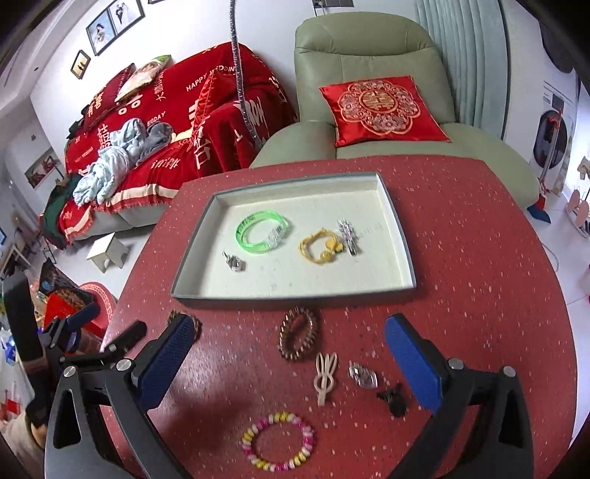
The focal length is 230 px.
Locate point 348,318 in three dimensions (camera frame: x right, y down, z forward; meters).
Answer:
(0.065, 0.073, 0.234)

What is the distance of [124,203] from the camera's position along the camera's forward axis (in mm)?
1017

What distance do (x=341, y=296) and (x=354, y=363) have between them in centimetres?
7.1

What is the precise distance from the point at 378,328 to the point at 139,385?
0.727ft

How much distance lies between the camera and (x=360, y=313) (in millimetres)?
235

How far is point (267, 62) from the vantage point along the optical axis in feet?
3.598

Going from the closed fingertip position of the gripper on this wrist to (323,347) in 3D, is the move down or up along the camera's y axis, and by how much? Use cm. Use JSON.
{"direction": "down", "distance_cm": 6.3}

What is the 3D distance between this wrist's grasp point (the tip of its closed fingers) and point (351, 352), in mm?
123

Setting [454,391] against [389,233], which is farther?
[389,233]

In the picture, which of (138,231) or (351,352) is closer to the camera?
(351,352)

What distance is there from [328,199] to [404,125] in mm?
531

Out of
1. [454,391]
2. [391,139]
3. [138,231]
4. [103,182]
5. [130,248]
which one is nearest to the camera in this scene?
[454,391]

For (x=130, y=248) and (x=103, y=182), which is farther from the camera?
(x=130, y=248)

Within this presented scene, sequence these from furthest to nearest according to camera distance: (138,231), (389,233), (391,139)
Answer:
(138,231) → (391,139) → (389,233)

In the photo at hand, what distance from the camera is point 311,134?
0.718 metres

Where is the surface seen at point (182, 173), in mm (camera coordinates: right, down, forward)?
(-467, -345, 881)

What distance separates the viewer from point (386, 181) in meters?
0.368

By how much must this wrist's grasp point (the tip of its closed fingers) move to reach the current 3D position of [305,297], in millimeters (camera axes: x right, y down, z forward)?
(15, 10, 95)

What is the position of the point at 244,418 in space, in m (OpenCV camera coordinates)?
(-0.046, 0.172, 0.185)

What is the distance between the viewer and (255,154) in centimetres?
76.9

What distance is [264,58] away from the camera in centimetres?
107.6

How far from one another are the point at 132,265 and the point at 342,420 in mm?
1533

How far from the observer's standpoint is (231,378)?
0.707 ft

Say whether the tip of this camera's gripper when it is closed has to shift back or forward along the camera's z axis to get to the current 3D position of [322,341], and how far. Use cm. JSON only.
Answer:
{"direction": "forward", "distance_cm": 9.5}

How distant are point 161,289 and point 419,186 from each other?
18.50 inches

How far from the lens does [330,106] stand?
2.500ft

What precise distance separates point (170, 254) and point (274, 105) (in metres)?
1.112
